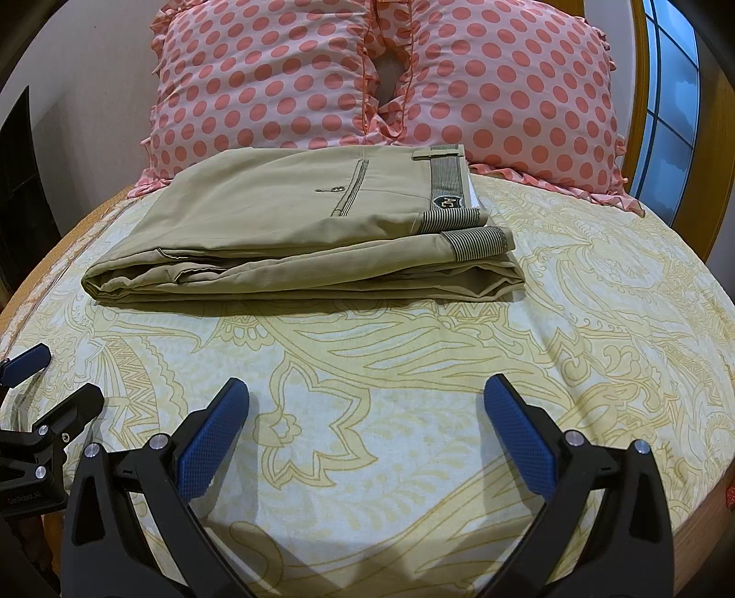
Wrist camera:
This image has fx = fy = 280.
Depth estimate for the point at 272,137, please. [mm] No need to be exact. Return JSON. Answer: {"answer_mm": 350}
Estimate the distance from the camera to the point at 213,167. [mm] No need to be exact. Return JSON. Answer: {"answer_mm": 255}
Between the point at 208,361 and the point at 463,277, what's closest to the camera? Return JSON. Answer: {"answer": "point at 208,361"}
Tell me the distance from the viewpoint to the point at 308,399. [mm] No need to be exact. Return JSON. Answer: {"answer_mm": 112}
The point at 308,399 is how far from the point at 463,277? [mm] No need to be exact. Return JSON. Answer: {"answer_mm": 107}
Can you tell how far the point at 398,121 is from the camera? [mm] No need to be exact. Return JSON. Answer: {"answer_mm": 386}
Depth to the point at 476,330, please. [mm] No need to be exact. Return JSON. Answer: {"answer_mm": 137}
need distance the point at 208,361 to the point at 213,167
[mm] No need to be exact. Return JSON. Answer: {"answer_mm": 238}
